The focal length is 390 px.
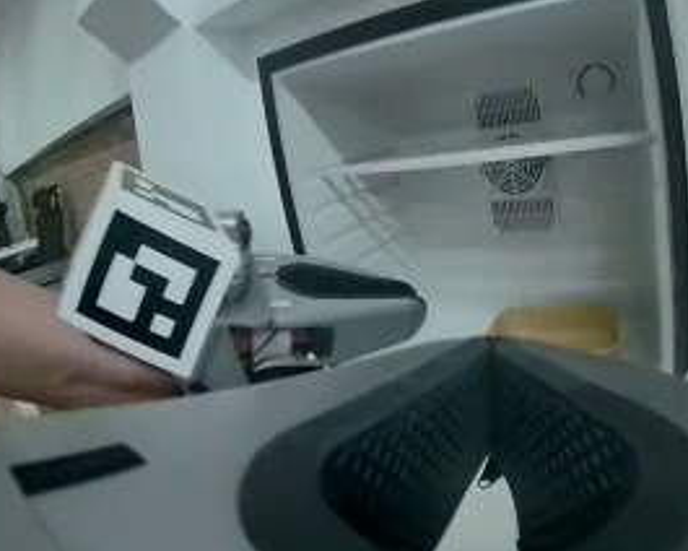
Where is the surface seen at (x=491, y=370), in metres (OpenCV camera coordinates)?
(0.037, 0.027, 0.103)

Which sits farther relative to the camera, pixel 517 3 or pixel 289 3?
pixel 289 3

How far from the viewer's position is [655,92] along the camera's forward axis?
0.186 metres

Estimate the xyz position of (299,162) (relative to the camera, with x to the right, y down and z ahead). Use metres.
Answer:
(-0.053, -0.121, 0.442)

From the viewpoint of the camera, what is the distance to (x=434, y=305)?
2.131ft

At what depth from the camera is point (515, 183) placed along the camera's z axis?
46.9 cm

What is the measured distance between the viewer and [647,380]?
0.068m

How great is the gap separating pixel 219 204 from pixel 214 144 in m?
0.150

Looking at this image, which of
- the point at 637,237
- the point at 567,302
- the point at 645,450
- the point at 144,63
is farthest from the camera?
the point at 144,63

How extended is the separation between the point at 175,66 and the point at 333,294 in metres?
0.983

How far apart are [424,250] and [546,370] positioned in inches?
21.28

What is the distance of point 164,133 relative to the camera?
1083 mm

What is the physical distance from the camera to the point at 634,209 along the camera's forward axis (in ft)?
1.256

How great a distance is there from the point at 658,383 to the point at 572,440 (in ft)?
0.071

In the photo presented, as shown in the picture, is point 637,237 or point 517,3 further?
point 637,237

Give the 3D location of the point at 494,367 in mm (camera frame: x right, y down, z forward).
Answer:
(38, 26, 102)

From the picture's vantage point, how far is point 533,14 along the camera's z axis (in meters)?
0.218

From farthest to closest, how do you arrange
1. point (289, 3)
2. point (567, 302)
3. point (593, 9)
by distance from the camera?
point (289, 3) > point (567, 302) > point (593, 9)

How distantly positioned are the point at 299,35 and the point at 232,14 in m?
0.173

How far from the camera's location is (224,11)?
0.826 meters

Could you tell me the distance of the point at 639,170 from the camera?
359mm

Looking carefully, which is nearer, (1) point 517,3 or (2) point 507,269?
(1) point 517,3

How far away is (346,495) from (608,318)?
476 mm
